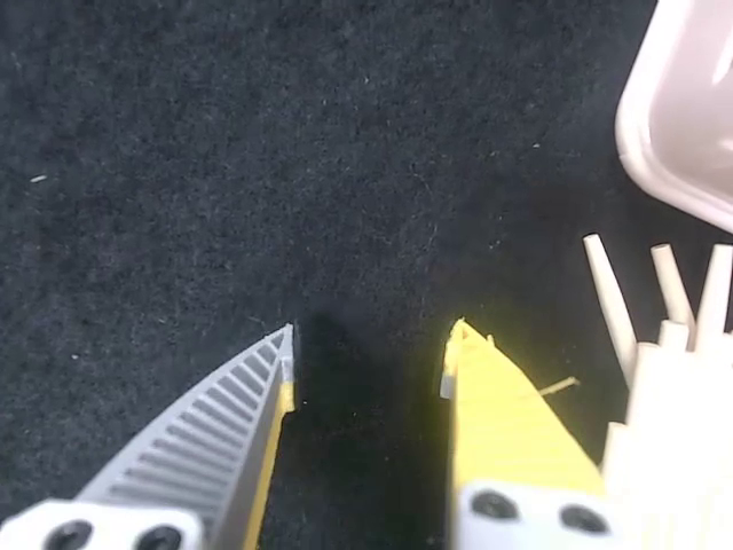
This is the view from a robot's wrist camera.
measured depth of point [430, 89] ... 5 inches.
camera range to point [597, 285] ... 5 inches.
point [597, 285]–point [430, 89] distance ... 3 inches.
